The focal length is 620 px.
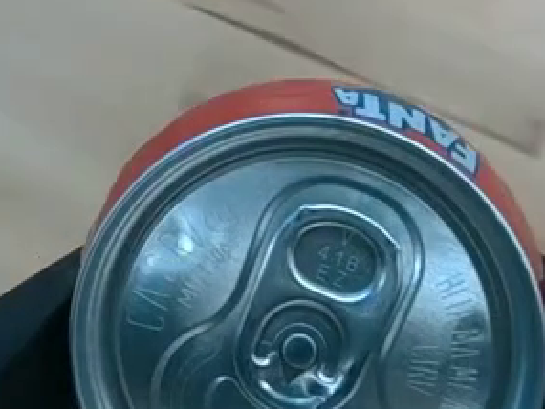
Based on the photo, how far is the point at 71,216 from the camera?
11.14 inches

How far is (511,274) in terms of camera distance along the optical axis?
0.232 feet

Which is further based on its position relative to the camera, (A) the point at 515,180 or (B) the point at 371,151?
(A) the point at 515,180

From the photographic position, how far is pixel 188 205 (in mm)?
72

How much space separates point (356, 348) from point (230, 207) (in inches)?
0.84

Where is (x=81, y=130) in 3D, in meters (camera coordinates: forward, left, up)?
(0.277, 0.086, 0.033)

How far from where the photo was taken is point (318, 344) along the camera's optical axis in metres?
0.072

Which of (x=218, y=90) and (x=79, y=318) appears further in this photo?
(x=218, y=90)

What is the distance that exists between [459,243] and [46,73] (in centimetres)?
24.4

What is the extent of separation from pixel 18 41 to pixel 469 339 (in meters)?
0.256

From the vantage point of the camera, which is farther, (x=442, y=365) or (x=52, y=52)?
(x=52, y=52)

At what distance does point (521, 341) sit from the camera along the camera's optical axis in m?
0.071

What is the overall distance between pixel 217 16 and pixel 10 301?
0.695 feet

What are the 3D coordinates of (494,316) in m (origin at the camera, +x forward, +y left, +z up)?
(0.071, -0.025, -0.012)

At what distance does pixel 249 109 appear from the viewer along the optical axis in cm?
7.2

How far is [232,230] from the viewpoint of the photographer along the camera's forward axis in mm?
72

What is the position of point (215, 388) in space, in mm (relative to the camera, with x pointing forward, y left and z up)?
(73, 7, -21)

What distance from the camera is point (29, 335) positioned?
0.074 m

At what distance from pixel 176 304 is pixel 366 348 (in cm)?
2.2

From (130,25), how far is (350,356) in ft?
0.761

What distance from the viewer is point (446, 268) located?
0.071 meters
